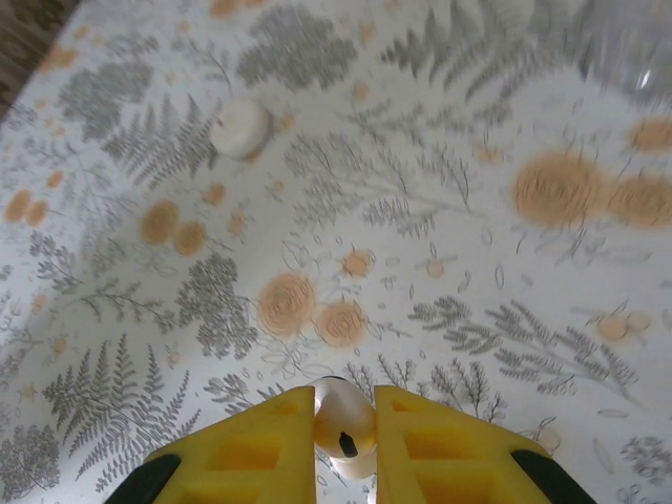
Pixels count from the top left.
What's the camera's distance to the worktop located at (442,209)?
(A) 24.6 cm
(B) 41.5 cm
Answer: A
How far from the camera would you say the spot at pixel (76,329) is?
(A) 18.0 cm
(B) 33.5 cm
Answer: B
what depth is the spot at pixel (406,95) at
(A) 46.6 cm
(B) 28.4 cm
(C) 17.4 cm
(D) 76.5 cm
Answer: B
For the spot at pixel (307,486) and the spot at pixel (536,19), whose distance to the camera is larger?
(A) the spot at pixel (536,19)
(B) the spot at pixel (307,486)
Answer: A
